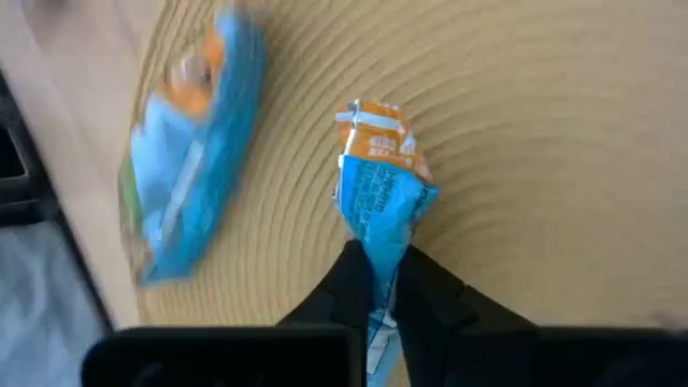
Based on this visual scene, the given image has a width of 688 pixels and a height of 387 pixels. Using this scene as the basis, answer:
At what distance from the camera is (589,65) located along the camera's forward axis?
0.100 m

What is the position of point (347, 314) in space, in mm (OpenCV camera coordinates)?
(1, 21, 62)

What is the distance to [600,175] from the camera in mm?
102

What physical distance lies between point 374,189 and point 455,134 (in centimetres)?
4.7

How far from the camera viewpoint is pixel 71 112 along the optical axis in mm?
207

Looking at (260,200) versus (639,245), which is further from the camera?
(260,200)

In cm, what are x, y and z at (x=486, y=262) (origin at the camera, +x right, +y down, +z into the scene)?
(4.8, 2.3, 11.8)

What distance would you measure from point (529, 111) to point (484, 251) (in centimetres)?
4.7

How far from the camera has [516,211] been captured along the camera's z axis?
0.372 feet

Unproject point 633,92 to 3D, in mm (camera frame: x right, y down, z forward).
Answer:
(81, -29, 97)

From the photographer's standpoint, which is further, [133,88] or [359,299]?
[133,88]

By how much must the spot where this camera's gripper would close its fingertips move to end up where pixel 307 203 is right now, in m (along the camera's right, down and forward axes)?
(-0.026, -0.015, 0.036)

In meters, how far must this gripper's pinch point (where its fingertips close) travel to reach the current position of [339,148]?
0.045

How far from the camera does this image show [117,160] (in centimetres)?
19.4

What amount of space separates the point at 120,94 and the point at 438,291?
0.195m

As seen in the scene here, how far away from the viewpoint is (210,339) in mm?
35

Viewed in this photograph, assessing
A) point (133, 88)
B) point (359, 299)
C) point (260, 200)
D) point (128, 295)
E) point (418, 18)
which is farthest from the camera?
point (128, 295)

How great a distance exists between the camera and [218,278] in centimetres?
17.4

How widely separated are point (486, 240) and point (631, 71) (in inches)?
2.48

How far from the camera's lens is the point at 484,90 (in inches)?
4.46

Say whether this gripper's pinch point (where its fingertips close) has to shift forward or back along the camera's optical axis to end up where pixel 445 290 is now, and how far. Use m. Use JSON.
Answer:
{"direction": "back", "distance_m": 0.038}

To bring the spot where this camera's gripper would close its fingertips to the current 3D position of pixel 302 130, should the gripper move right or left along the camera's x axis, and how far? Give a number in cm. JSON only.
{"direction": "left", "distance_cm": 2.7}

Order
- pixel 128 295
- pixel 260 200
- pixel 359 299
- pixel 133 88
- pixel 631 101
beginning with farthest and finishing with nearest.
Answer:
pixel 128 295 → pixel 133 88 → pixel 260 200 → pixel 631 101 → pixel 359 299

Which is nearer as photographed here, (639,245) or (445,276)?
(445,276)

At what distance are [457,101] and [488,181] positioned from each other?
29 millimetres

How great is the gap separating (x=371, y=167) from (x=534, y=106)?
60mm

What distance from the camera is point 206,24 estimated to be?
15.4cm
